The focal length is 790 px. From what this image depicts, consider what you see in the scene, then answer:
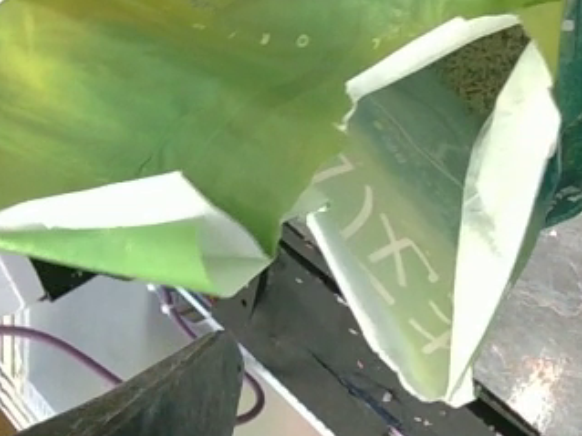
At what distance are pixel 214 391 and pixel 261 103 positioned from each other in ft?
0.299

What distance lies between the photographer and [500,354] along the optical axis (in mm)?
477

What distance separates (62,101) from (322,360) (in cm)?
41.3

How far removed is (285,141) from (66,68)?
0.239 feet

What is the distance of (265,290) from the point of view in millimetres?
642

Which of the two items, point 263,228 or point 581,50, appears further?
point 581,50

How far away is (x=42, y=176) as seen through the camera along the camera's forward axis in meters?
0.211

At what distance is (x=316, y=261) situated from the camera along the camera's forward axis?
0.598 meters

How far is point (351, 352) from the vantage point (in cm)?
58.4

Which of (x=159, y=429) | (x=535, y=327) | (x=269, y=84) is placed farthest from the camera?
(x=535, y=327)

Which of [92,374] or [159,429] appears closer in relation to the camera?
[159,429]

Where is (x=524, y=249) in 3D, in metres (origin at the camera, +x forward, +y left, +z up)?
(0.187, -0.057, -0.008)

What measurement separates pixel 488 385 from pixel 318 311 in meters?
0.154

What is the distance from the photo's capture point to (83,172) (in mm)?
206

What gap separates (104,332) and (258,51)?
0.697 meters

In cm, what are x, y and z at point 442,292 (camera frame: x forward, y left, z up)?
(22.5, -4.4, -2.2)

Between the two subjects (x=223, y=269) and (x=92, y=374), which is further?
(x=92, y=374)

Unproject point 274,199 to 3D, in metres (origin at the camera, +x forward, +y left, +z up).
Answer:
(0.192, 0.003, 0.004)

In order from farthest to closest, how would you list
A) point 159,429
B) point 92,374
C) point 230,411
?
point 92,374, point 230,411, point 159,429

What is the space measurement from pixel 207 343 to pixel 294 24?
4.86 inches

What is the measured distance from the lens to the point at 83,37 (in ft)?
0.799

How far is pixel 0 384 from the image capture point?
116.8 centimetres

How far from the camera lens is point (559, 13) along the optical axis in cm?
18.2
